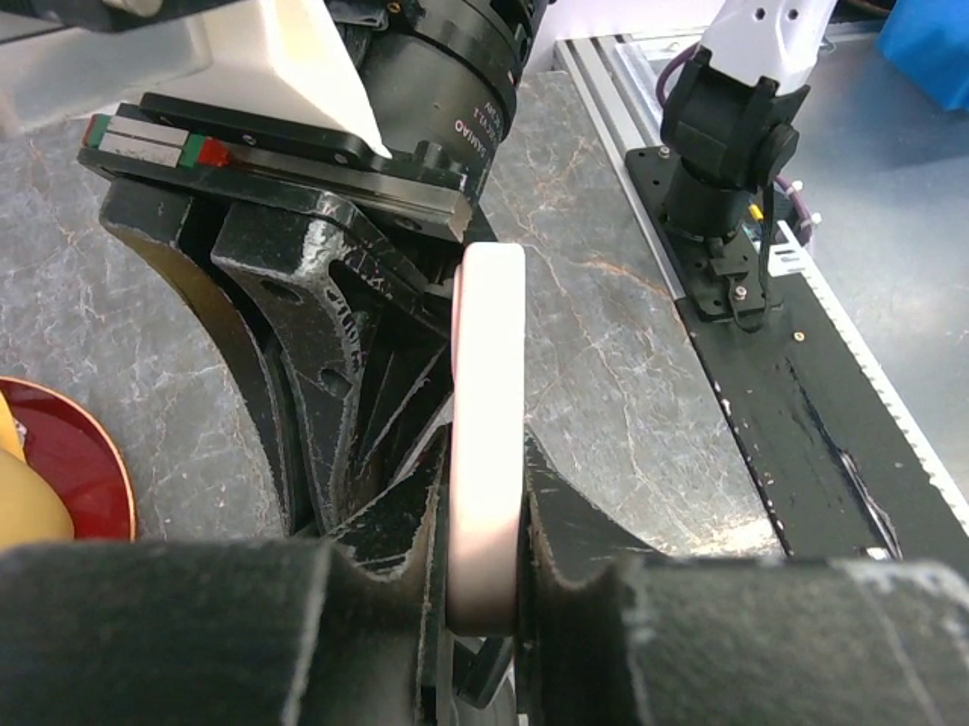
Please estimate the real-world length of the phone at (488, 363), taking its longest visible dimension. Answer in centimetres. A rough figure will do. Don't use digits.
Seven centimetres.
Is the phone at (488, 363)'s width under 3 centimetres?
Yes.
